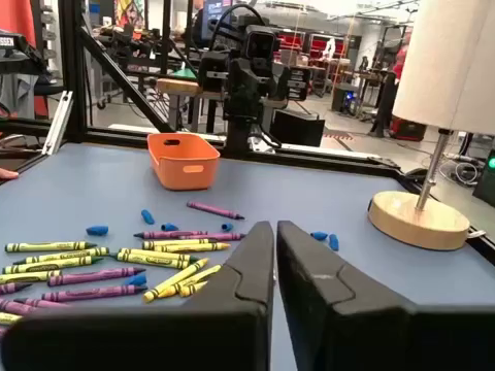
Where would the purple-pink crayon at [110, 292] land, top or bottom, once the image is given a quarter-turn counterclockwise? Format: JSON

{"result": "bottom"}

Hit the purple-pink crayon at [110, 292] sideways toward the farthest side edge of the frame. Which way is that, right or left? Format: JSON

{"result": "right"}

